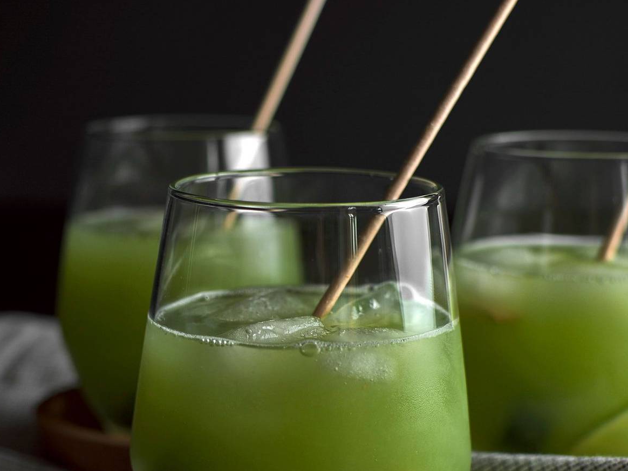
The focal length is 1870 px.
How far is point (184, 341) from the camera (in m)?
0.479
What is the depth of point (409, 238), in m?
0.474
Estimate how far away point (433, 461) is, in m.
0.484
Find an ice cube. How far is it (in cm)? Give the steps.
Position in the image: (266, 307)
Edges: (213, 314), (312, 301)
Span in pixels = sqrt((312 - 213)**2 + (314 - 301)**2) = 100 px
Physical span ~ 2.6 cm
Distance from the camera = focal length * physical span / span in pixels = 1870 * 2.6 / 100 = 48.6 cm
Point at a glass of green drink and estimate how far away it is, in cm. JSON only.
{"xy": [301, 393], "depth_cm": 46.8}
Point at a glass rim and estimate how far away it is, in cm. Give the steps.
Position in the image: (304, 205)
Edges: (169, 189), (442, 191)
Span in pixels = sqrt((442 - 169)**2 + (191 - 189)**2) = 273 px
Physical span ~ 6.9 cm
Distance from the camera = focal length * physical span / span in pixels = 1870 * 6.9 / 273 = 47.3 cm
